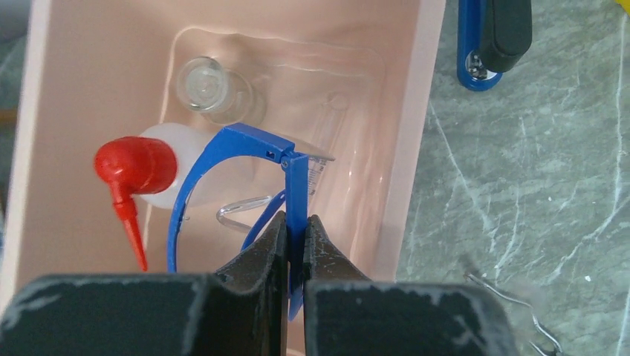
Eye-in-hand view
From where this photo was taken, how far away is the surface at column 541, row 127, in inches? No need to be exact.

11 in

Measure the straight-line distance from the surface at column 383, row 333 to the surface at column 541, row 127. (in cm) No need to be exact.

31 cm

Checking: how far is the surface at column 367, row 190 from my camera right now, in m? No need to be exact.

0.28 m

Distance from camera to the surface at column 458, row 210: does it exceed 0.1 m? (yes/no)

Yes

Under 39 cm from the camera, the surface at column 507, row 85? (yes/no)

Yes

